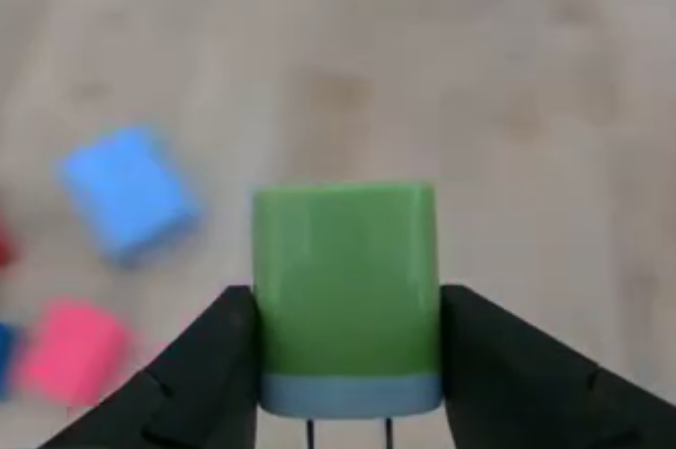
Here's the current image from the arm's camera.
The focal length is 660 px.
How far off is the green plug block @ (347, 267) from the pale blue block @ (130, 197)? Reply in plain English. About 22.5 cm apart.
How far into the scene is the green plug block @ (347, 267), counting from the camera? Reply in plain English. The depth is 9.5 cm.
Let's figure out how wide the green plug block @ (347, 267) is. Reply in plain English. I'd estimate 2.6 cm.
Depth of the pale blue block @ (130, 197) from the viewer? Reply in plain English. Depth: 30.6 cm.
